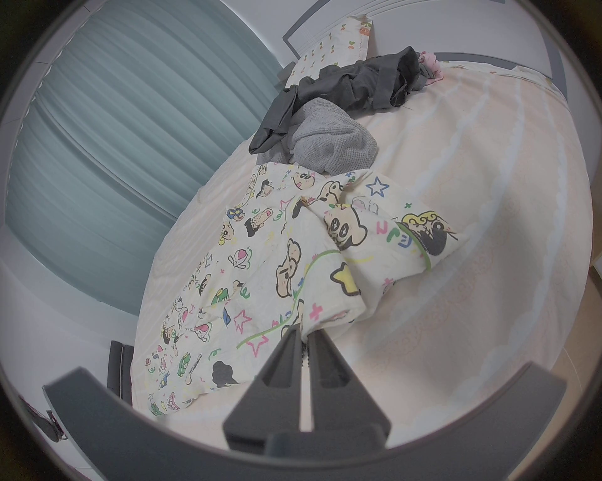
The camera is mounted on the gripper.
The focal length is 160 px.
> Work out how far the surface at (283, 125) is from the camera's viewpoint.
24.1 centimeters
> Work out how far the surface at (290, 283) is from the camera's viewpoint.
12.9 centimeters
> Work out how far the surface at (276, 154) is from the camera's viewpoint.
31.0 centimeters
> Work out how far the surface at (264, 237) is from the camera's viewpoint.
24.9 centimeters
